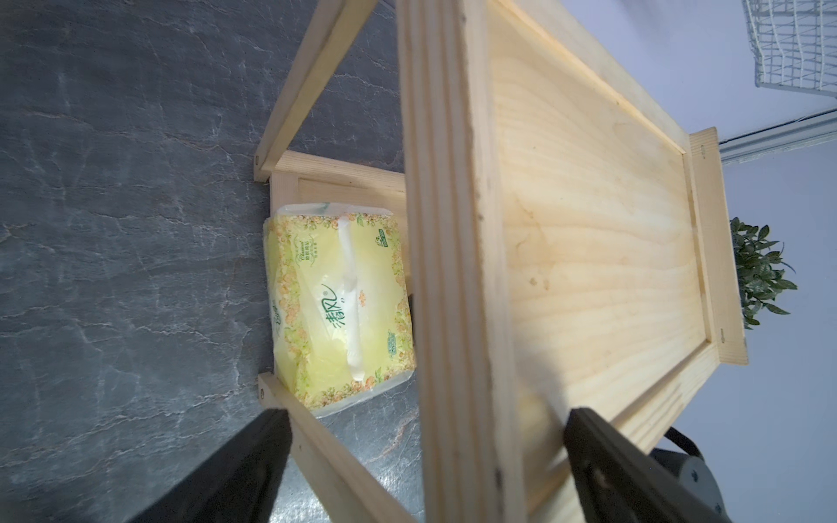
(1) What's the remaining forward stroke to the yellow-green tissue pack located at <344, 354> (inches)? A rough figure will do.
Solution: 4 in
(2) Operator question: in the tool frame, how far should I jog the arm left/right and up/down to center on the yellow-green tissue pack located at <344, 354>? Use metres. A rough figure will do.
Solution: 0.05 m to the left and 0.06 m down
